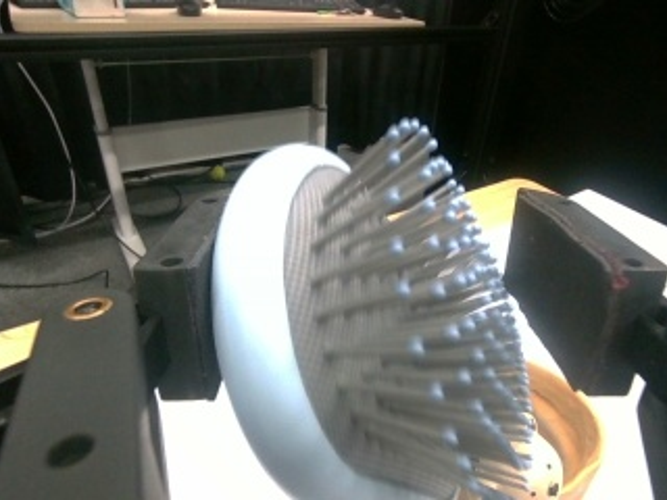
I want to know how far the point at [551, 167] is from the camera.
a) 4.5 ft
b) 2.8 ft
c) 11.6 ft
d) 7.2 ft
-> a
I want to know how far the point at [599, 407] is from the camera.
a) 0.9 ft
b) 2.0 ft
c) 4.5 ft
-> a
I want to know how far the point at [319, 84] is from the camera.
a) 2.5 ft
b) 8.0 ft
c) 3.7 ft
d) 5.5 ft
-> d
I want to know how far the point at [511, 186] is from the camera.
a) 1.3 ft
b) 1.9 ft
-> b
